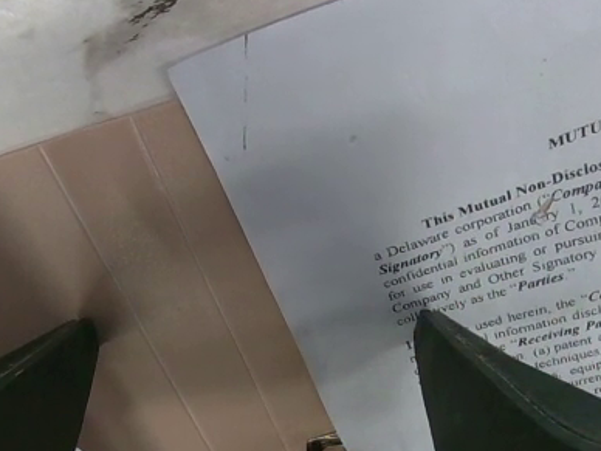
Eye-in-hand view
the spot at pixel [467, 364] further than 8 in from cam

no

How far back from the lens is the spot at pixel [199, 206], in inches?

Somewhere near 5.2 in.

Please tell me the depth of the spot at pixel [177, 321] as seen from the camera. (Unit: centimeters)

About 14.8 cm.

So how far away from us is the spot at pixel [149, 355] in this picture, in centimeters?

About 15.3 cm from the camera.

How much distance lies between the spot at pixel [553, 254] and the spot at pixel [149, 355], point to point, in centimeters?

Best guess: 10.1 cm.

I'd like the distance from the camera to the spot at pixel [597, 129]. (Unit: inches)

Roughly 5.0 in from the viewpoint.

